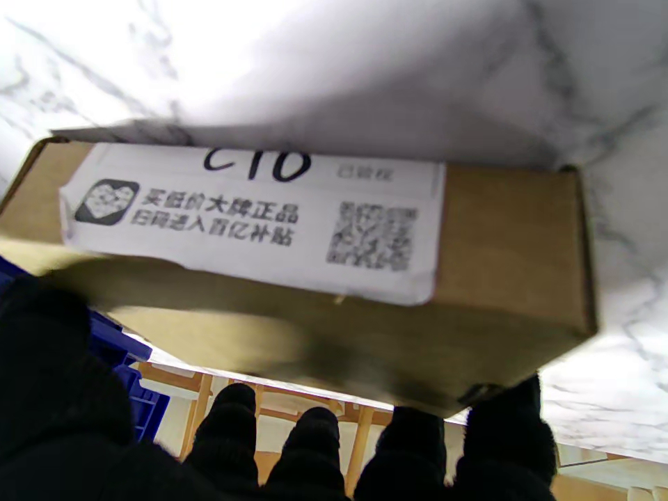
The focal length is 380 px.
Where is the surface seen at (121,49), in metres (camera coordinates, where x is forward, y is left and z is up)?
(0.064, 0.037, 0.035)

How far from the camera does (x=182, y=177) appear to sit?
2.62 inches

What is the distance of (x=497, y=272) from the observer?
5.5cm

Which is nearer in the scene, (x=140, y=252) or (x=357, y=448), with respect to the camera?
(x=140, y=252)

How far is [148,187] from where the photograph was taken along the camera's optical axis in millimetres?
66

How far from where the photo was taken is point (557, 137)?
67 millimetres

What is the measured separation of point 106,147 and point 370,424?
630 millimetres

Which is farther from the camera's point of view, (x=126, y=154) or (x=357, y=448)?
(x=357, y=448)

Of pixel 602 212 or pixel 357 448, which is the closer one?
pixel 602 212

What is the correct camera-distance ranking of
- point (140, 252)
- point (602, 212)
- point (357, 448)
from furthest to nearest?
point (357, 448)
point (602, 212)
point (140, 252)

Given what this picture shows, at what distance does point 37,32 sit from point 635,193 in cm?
11.2

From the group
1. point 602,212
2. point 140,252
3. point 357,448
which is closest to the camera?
point 140,252

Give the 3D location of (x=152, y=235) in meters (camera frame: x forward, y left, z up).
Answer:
(0.062, 0.031, 0.003)

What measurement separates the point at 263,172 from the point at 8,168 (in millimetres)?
94

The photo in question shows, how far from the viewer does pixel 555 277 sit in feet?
0.18

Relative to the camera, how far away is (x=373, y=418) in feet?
2.04

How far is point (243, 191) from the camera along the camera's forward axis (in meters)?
0.06

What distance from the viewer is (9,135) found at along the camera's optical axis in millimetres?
90

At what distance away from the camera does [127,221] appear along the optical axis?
6.3 cm

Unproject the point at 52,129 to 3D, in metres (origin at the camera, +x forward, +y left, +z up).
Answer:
(0.084, 0.066, 0.029)

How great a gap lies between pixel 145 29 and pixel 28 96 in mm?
39

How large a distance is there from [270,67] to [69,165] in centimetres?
4.5
